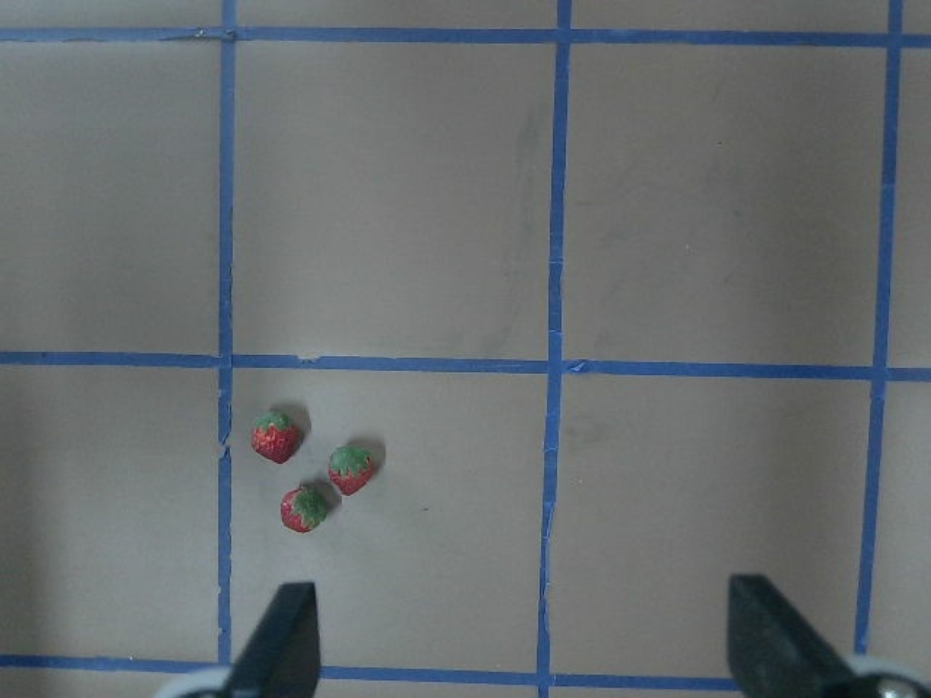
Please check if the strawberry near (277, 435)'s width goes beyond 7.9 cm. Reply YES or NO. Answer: NO.
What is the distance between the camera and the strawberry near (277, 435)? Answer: About 47.8 cm.
